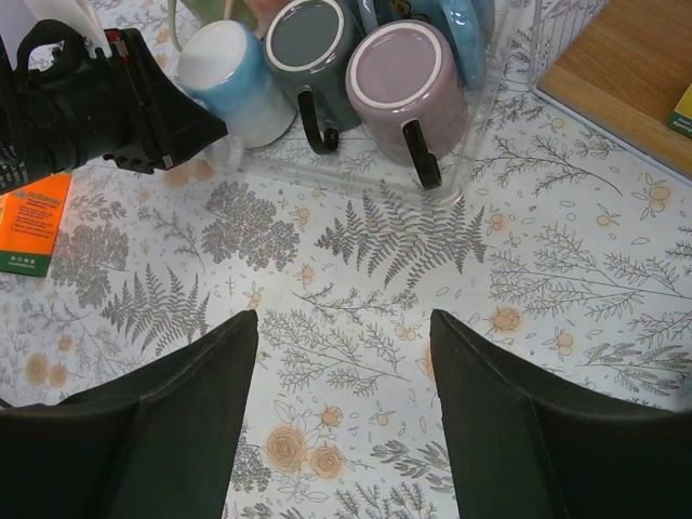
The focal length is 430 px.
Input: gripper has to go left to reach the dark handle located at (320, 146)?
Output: Yes.
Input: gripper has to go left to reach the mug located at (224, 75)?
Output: Yes.
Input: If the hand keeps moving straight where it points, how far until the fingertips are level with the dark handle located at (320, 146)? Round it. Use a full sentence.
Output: The axial distance from the jaws to the dark handle located at (320, 146) is 24 cm.
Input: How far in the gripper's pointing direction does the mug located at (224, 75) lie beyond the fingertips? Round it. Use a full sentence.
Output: Projected onto the approach axis, the distance from the fingertips to the mug located at (224, 75) comes to 28 cm.
